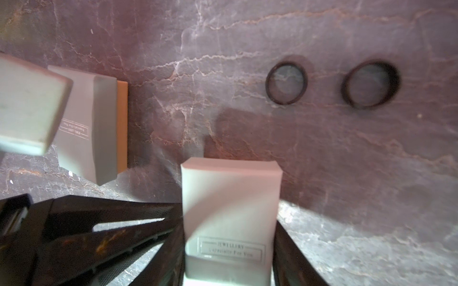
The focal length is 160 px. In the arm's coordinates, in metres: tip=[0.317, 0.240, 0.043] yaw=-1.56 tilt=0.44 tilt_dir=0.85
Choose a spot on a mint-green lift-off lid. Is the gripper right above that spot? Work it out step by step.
Mint-green lift-off lid: pixel (230, 198)
Where the gripper would land: (226, 231)
Offset right in the picture ≈ 0.005 m
Offset up in the picture ≈ 0.026 m
Picture right, in the arm's axes = (cos(yaw), sin(yaw)) = (cos(-1.56), sin(-1.56)) = (0.011, -1.000)
Picture up, in the arm's axes = (-sin(yaw), cos(yaw)) = (1.000, 0.011)
Move = offset right · picture right + offset up · picture up = 0.005 · (0.011, -1.000) + 0.026 · (1.000, 0.011) = (0.026, -0.005) m
New position = tip + move = (0.317, 0.240) + (0.026, -0.005) = (0.343, 0.235) m
Length of the move = √(0.026² + (-0.005)²) = 0.026 m
Lined up (within 0.02 m)? 0.026 ≥ 0.02, so no
